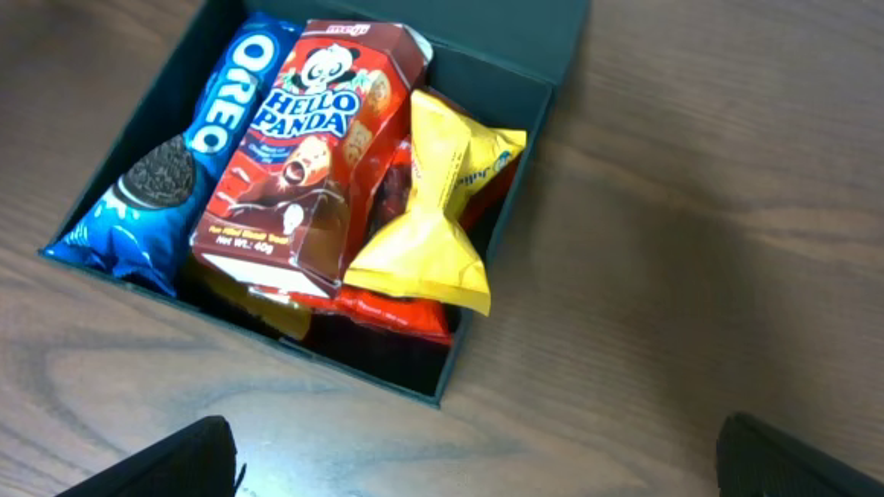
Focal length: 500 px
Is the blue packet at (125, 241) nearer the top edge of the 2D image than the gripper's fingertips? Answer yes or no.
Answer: Yes.
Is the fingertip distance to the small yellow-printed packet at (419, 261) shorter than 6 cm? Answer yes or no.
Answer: No.
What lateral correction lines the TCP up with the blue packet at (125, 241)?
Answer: 15.2 cm to the left.
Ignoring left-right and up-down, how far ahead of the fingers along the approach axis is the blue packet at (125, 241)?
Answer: Around 13.0 cm.
